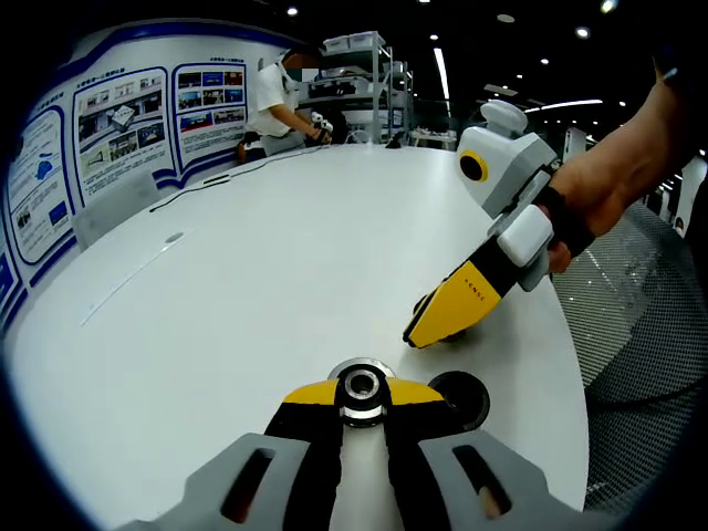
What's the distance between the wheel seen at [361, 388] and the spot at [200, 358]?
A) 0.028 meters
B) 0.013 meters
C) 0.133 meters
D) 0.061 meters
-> C
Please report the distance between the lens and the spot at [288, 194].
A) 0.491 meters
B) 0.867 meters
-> A
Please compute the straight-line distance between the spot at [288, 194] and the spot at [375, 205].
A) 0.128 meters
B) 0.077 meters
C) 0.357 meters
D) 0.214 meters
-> D
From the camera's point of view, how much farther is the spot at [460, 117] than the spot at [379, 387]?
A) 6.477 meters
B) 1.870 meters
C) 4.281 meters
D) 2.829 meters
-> C
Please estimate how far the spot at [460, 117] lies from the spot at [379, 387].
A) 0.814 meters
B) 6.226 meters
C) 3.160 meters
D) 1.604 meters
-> B
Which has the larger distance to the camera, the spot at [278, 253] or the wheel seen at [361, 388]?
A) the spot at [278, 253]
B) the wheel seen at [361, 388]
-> A
